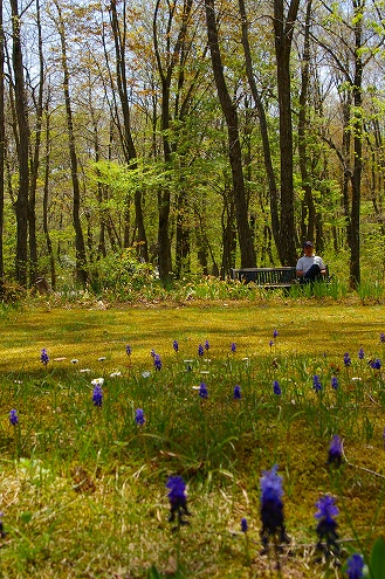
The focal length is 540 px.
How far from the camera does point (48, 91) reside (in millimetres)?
27135

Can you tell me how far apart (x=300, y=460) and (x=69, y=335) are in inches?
159

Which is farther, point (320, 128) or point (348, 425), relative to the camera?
point (320, 128)

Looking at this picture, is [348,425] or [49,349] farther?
[49,349]

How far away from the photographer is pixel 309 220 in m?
26.2

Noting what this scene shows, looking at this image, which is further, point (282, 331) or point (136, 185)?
point (136, 185)

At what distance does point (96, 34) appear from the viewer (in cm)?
2219

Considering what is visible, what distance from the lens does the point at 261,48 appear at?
69.5ft

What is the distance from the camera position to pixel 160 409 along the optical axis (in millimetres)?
2574

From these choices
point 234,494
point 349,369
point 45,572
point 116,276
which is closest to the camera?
point 45,572

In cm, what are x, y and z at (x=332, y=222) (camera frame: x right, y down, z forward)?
(682, -324, 2637)

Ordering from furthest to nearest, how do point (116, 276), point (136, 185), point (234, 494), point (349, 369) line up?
point (136, 185) > point (116, 276) > point (349, 369) > point (234, 494)

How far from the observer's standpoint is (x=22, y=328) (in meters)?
6.39

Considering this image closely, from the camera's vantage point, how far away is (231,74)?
74.8ft

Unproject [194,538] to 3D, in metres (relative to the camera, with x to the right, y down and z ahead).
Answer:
(0.01, 0.74, 1.61)

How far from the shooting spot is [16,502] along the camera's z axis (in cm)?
180

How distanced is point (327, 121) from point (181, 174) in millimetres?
6817

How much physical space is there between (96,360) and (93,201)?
26654mm

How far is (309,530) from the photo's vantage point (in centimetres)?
161

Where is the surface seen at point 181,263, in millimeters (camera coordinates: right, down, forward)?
(-442, -1077, 22616)

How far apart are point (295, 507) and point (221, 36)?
19.2m

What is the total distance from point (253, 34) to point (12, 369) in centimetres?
2037

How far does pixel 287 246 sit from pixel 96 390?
11531mm
